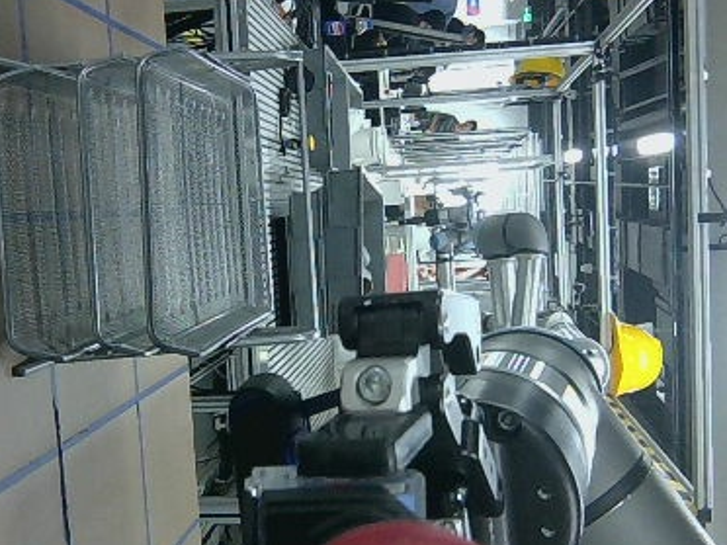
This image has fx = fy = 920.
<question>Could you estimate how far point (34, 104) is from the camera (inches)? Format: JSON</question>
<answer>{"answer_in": 31.8}</answer>
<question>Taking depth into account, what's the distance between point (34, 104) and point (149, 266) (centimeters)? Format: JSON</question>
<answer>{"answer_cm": 18.5}</answer>
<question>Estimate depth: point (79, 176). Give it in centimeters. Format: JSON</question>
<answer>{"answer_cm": 82.0}</answer>
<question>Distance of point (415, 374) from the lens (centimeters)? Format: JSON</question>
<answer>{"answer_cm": 26.5}</answer>
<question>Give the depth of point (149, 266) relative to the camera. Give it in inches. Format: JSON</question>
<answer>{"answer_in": 30.6}</answer>
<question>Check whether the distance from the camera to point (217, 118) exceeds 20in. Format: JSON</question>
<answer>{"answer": true}</answer>
